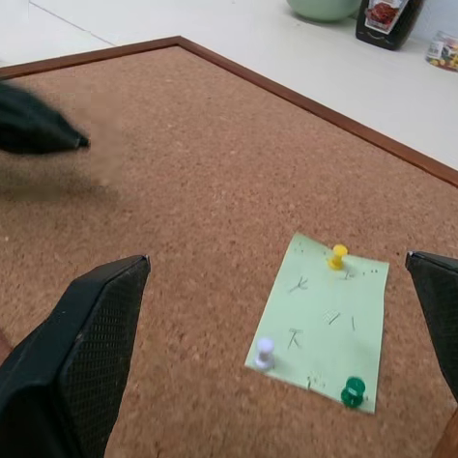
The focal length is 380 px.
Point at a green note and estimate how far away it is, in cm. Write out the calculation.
Position in the image: (325, 324)
Opposite edges: (267, 301), (381, 339)
Span in the image = √((381 − 267)² + (339 − 301)²) = 120 px
Physical span ≈ 5.1 cm
Depth = focal length × physical span / span in the image = 380 × 5.1 / 120 = 16.1 cm
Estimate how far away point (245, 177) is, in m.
0.235
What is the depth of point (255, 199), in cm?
22.0
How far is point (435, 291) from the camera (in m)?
0.089
